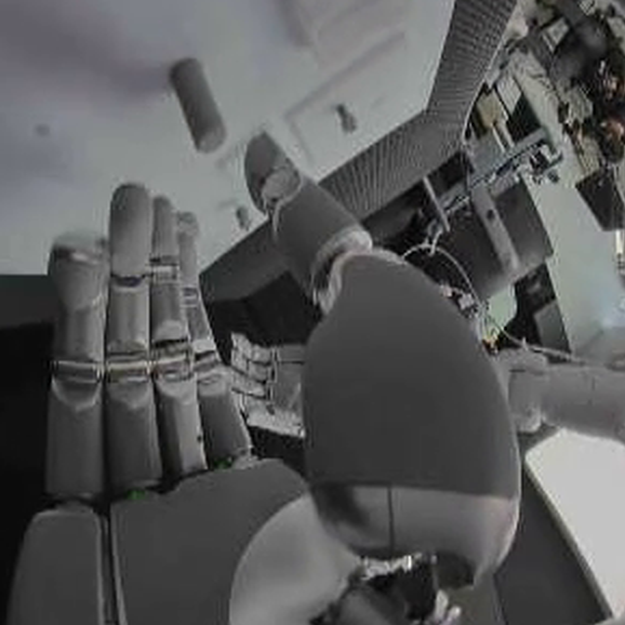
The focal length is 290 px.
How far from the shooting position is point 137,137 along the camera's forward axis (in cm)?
13.2

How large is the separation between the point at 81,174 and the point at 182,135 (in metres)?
0.067

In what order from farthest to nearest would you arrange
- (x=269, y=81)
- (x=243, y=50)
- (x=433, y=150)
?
1. (x=433, y=150)
2. (x=269, y=81)
3. (x=243, y=50)

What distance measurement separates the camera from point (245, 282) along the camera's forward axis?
68.0 centimetres

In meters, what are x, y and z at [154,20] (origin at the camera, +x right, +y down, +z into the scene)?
(-0.061, -0.098, 0.084)

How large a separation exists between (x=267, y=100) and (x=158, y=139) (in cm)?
8.0

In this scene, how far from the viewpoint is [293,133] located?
0.237m

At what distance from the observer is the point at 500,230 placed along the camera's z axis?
116.8 centimetres

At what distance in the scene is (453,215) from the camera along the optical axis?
4.202ft

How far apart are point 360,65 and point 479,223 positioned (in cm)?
131.8

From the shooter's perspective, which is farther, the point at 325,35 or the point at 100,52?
the point at 325,35

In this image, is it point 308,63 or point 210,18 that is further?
point 308,63

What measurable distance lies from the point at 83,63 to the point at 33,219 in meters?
0.103

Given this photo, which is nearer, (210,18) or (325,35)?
(210,18)

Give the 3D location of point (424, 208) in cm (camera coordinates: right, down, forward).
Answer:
(60.2, -42.5, 145.5)

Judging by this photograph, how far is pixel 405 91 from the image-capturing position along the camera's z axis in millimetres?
274

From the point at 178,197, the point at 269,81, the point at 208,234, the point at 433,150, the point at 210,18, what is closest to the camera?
the point at 210,18

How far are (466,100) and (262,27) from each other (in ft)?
1.336

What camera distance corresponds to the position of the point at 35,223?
12.8 centimetres

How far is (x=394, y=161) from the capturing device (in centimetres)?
47.9

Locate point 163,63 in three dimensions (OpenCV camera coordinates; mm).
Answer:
(-67, -95, 104)

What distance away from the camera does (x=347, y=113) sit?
0.220m

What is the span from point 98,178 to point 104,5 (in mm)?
97
